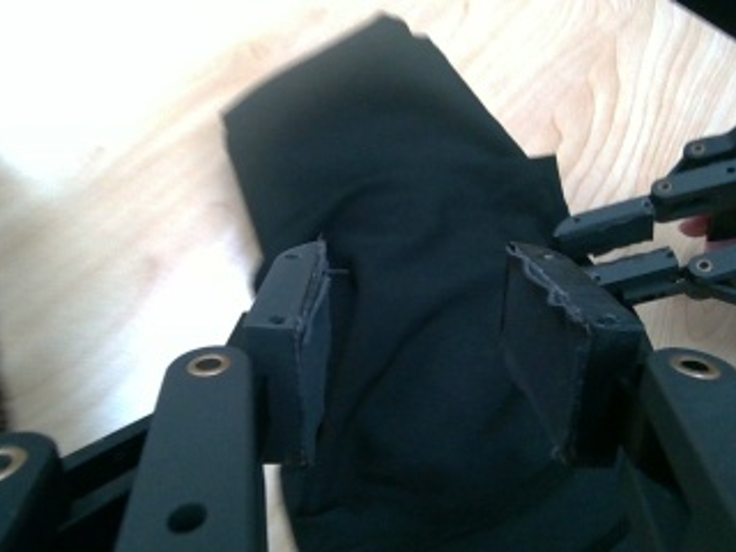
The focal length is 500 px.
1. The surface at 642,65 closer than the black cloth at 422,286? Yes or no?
No.
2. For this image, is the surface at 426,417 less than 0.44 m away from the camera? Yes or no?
Yes.
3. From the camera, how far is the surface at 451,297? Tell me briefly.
0.223 m.
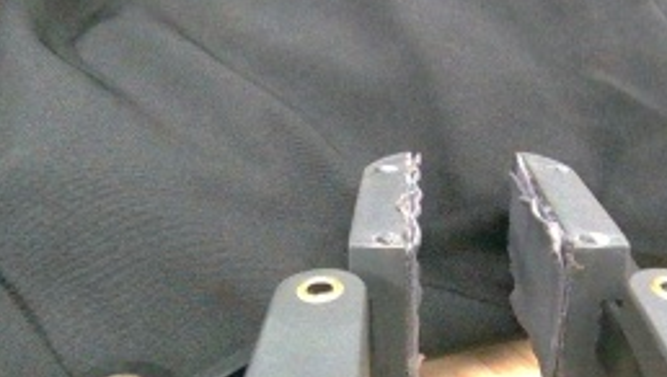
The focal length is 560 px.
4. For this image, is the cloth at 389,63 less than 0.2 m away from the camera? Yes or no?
Yes.
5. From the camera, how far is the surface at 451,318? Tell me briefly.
0.119 m.
